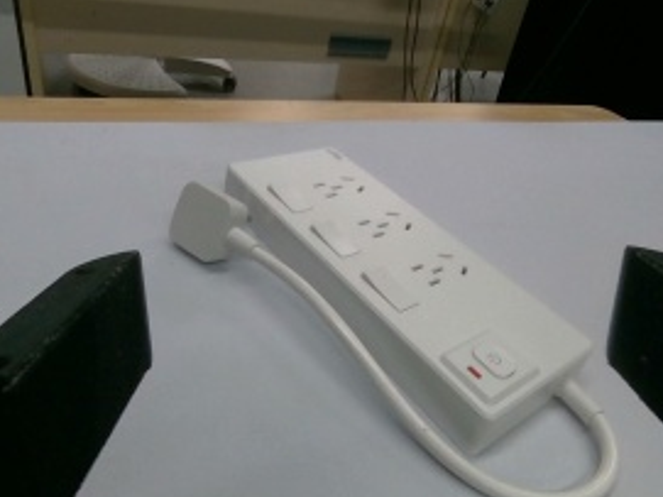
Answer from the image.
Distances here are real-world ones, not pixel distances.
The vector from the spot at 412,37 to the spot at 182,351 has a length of 154.4cm.
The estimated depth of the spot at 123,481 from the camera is 18.3cm.
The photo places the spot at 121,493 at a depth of 17.9cm.
